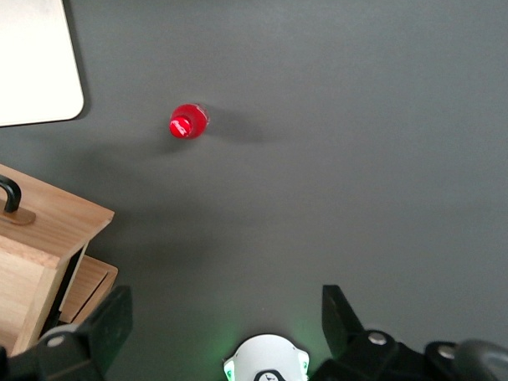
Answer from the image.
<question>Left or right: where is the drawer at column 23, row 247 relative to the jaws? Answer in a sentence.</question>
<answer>That's left.</answer>
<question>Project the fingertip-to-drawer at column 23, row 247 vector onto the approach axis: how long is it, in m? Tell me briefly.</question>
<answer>Roughly 0.144 m.</answer>
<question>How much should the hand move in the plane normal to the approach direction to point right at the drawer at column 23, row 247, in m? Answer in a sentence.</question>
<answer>Move the gripper 0.200 m left and 0.029 m down.</answer>
